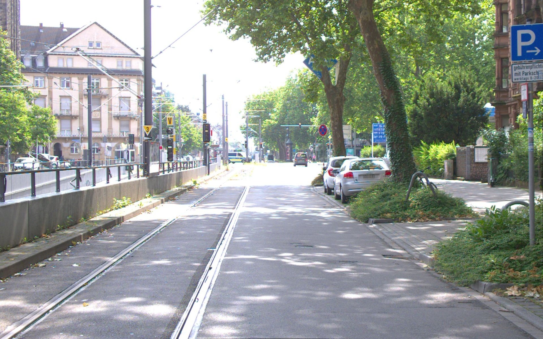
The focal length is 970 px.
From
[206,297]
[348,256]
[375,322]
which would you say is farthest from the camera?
[348,256]

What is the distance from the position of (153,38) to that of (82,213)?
1501 centimetres

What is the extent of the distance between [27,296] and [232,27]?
4302cm

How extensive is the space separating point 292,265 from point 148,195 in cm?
1629

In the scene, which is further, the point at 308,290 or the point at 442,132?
the point at 442,132

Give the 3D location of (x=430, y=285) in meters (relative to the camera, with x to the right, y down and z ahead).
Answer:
(1.95, 1.44, 11.75)

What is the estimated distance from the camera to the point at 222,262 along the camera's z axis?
1421 cm

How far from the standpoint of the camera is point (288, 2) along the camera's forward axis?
158 ft

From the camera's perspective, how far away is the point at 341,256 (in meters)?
15.0

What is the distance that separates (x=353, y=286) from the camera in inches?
451

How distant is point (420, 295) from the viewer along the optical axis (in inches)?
425

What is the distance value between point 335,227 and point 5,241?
8.83m

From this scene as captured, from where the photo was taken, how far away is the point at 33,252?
14037 millimetres

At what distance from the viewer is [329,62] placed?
4510cm

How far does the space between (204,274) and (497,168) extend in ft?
98.9

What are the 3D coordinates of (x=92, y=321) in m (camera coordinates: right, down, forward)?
(-1.62, 1.41, 8.85)

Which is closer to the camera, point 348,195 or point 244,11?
point 348,195

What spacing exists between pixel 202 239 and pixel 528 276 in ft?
26.5

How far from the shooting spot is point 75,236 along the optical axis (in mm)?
16609

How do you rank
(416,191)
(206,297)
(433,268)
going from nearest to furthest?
1. (206,297)
2. (433,268)
3. (416,191)

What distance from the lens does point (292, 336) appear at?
27.3ft

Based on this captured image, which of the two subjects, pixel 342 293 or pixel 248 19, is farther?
pixel 248 19

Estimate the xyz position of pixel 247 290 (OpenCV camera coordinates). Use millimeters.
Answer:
(-253, 1395, 10915)
